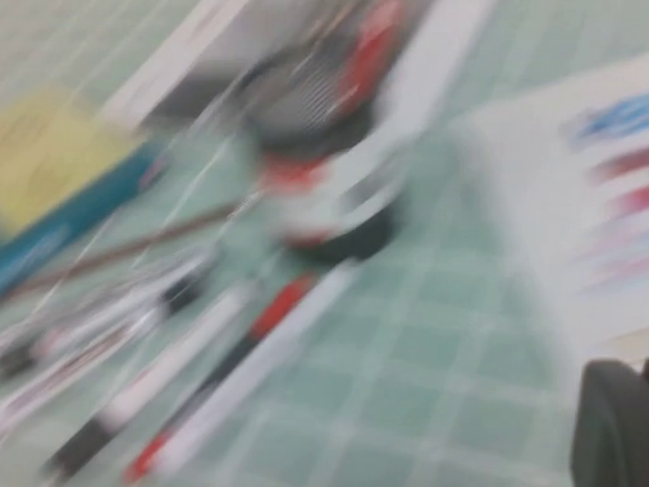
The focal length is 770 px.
**Question:** What's nearer the camera in this picture, point (458, 439) or point (540, 15)?
**Answer:** point (458, 439)

**Question:** closer one? point (3, 242) / point (251, 108)
**Answer:** point (251, 108)

**Question:** Give me the range from the camera to point (639, 68). Use cm.
**Answer:** about 55.7 cm

**Question:** So which is further, point (26, 453) or point (119, 76)?
**Answer:** point (119, 76)

